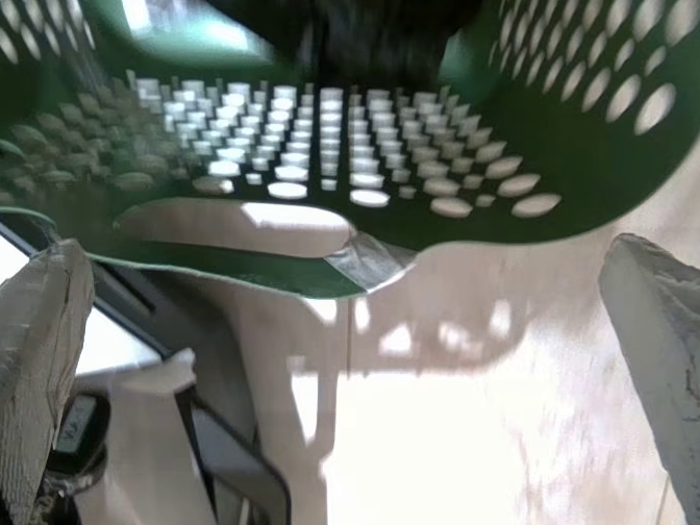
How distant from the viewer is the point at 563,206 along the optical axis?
338 millimetres

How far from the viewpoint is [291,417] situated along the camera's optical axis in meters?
0.66

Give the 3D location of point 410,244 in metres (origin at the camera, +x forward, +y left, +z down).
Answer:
(0.296, -0.025, -0.008)

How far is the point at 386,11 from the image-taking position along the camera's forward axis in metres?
0.48

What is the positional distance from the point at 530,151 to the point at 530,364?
0.29 m

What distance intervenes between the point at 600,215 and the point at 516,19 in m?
0.21

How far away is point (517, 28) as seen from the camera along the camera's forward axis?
1.567 ft

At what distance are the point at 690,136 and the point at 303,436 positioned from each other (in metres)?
0.47

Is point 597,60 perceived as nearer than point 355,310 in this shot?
Yes

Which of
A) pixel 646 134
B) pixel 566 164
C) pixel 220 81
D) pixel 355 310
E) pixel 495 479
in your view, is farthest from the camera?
pixel 495 479

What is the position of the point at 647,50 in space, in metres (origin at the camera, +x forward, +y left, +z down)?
(0.335, -0.138, -0.099)

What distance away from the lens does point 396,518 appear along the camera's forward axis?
2.346 feet

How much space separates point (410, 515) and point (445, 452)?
0.282ft

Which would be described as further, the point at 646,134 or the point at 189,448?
the point at 189,448

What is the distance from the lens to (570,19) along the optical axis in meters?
0.41

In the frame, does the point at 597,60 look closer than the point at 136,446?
Yes

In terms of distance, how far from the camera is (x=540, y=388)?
2.131 ft

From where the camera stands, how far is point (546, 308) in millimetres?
618

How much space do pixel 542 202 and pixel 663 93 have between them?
7.1 centimetres

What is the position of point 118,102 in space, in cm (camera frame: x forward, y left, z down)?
(49.1, 17.1, -11.8)

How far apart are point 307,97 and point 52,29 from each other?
18.5 centimetres

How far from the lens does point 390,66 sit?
1.685 ft

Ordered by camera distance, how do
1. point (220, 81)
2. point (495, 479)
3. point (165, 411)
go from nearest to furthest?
1. point (165, 411)
2. point (220, 81)
3. point (495, 479)
